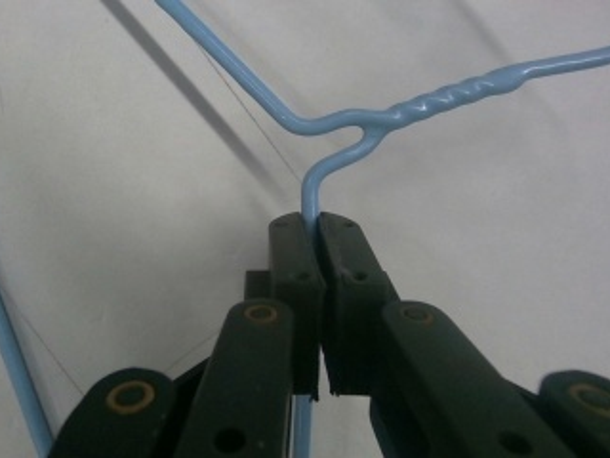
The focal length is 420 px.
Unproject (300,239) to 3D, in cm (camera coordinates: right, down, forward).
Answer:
(-0.1, 0.2, 9.1)

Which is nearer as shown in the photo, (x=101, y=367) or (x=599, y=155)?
(x=101, y=367)

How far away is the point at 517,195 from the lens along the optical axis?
0.15 metres

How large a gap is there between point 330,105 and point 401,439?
0.334ft

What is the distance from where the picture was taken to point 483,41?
146 millimetres

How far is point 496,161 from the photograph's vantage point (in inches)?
5.71

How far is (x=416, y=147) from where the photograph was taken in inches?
5.52

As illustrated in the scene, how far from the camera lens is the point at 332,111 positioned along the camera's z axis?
5.34 inches

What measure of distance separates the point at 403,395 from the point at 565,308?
112 millimetres

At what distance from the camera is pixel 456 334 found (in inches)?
2.65

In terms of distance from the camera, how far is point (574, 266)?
0.488 feet

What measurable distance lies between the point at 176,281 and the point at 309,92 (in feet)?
0.24

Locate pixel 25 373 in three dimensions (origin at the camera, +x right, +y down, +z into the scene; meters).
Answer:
(-0.083, 0.043, 0.116)

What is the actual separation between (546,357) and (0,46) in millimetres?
201

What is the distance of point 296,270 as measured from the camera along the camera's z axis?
78 millimetres

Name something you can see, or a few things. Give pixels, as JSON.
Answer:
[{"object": "wire", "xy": [311, 195]}]
